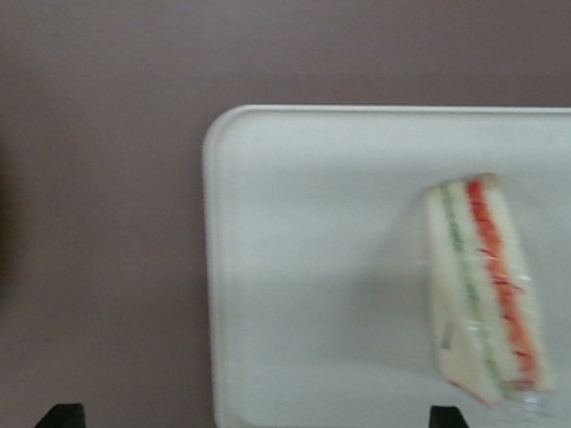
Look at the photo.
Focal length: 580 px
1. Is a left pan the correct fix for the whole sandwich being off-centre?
No
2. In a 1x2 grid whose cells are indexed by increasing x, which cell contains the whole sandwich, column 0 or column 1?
Column 1
